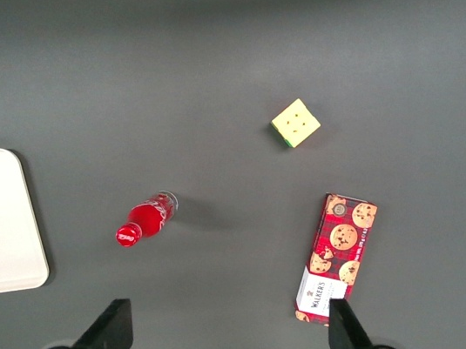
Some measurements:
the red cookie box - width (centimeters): 9
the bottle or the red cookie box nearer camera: bottle
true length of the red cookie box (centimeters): 24
